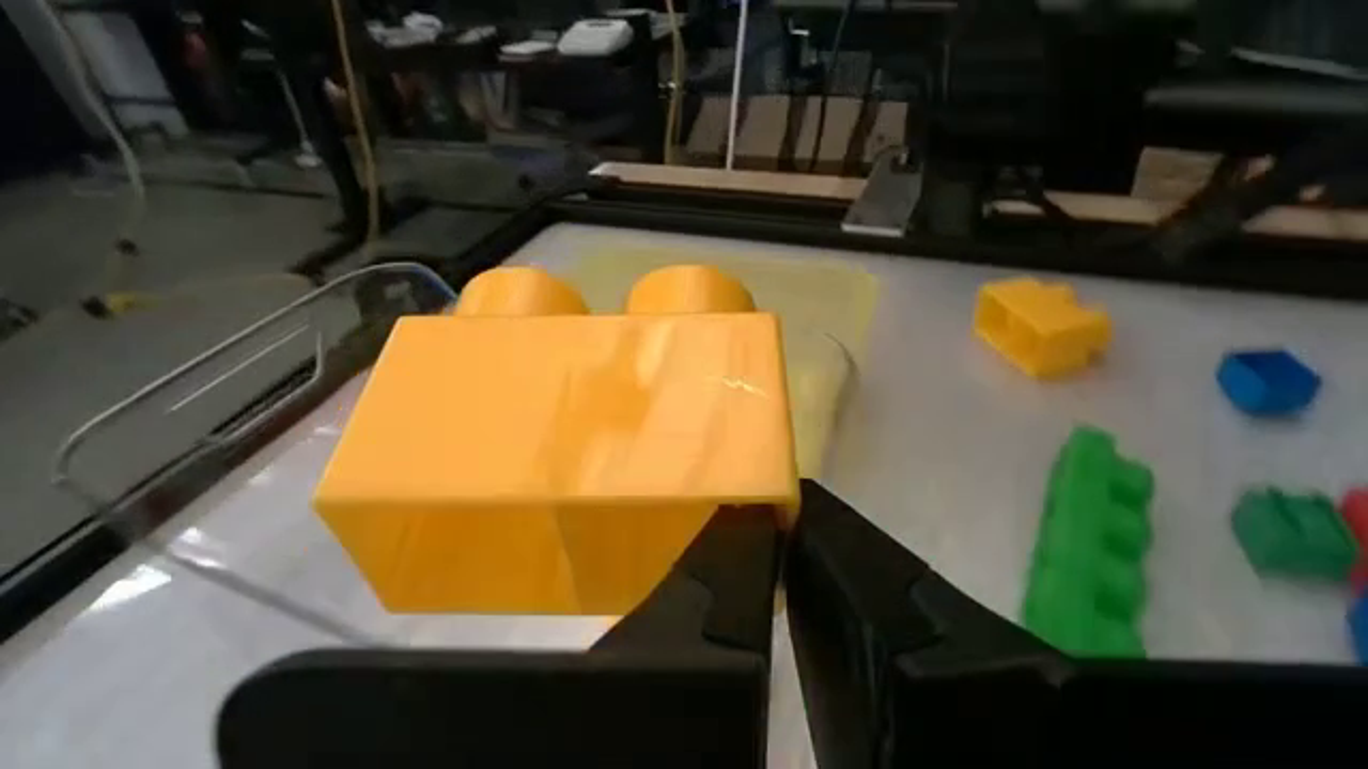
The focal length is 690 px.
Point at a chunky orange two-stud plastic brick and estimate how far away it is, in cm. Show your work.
Pixel: (563, 428)
Edge pixels: (338, 443), (791, 438)
Apparent size = sqrt((791 - 338)^2 + (443 - 438)^2) = 453 px
Actual size: about 6.5 cm
Depth = focal length * actual size / apparent size = 690 * 6.5 / 453 = 9.9 cm
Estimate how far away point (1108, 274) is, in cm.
50.7
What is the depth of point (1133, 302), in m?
0.479
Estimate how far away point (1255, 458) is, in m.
0.349
